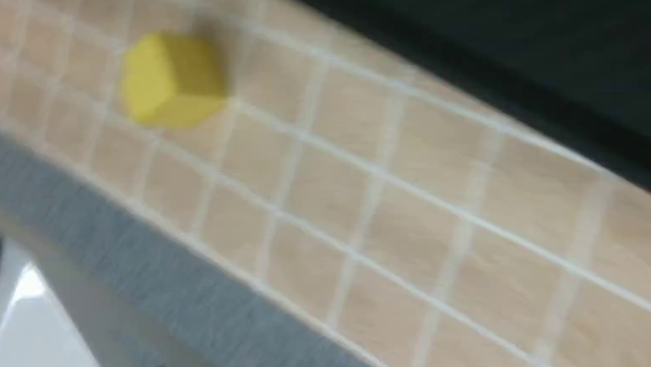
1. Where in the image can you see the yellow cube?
(172, 79)
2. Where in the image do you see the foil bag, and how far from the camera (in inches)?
Not in this picture.
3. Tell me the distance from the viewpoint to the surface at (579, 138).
10.7 in.
